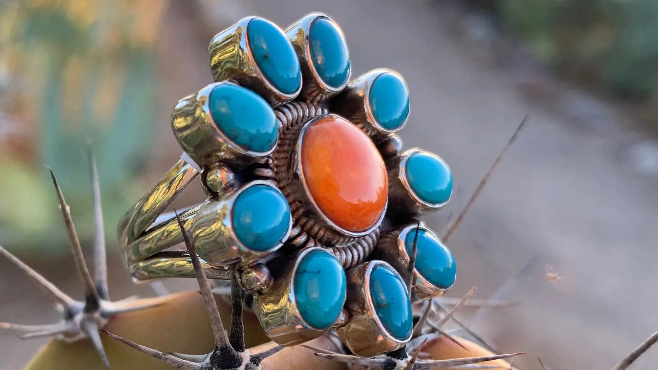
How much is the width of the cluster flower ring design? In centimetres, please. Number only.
3.0

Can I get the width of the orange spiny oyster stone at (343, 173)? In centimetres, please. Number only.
0.8

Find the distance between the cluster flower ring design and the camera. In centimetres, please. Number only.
10.9

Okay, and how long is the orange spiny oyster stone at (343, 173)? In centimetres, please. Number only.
1.1

